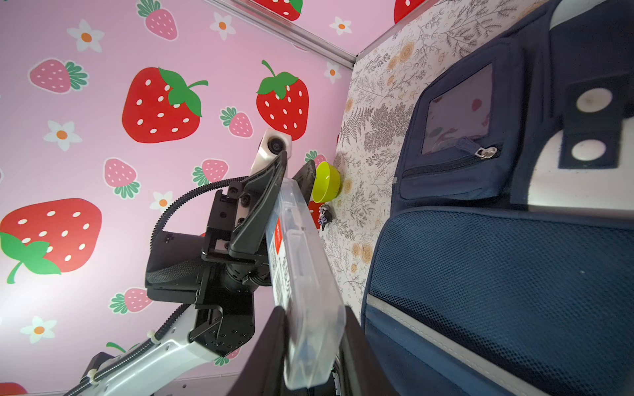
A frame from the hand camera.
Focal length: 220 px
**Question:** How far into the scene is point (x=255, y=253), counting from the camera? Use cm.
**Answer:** 17.3 cm

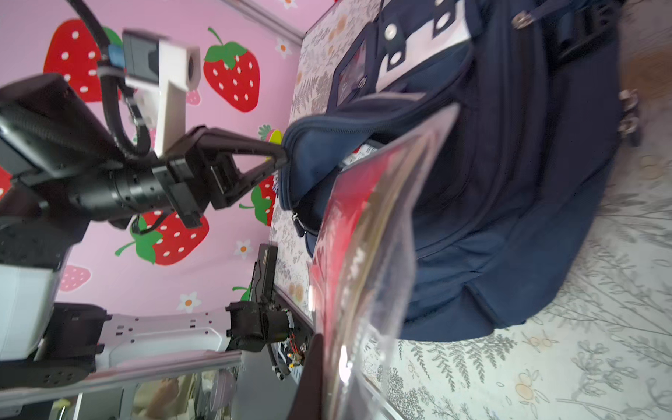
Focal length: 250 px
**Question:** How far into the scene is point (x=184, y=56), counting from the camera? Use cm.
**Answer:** 16.7 cm

